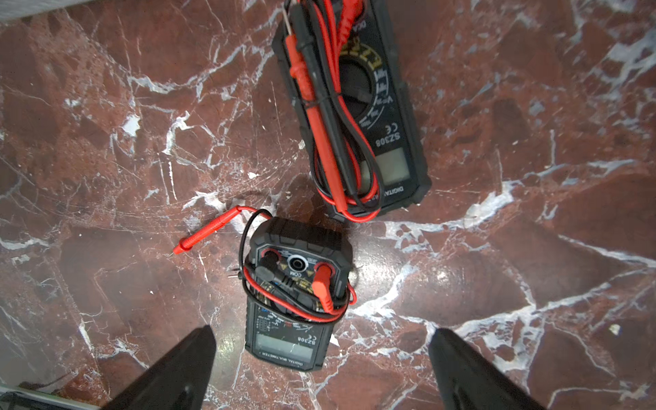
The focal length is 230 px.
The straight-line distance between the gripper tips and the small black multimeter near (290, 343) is 9.7 centimeters.
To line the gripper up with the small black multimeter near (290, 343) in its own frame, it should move 2.4 centimeters left and 7.9 centimeters down.
